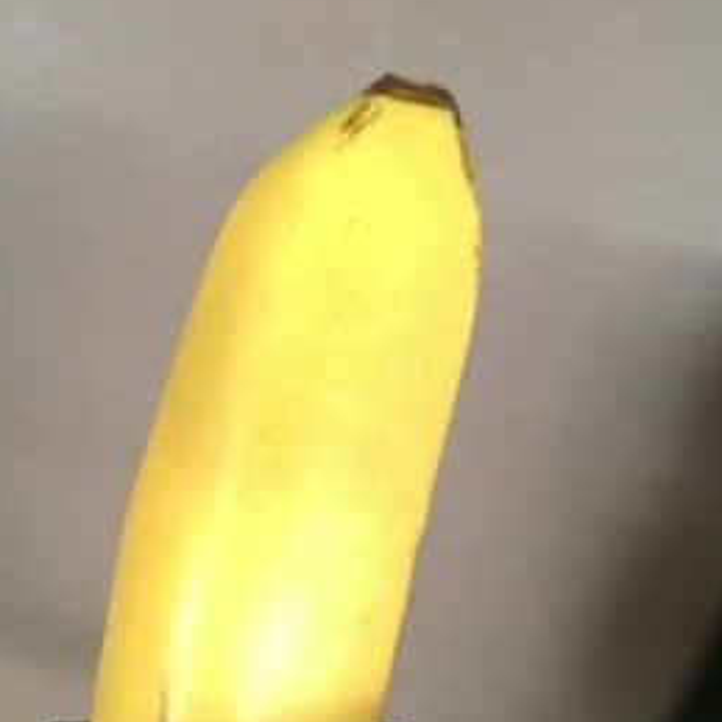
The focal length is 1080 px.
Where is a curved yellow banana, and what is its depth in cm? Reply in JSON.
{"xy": [277, 511], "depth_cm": 12.8}
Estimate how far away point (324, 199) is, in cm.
13.2
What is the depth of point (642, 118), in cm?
35.0
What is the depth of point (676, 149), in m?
0.352
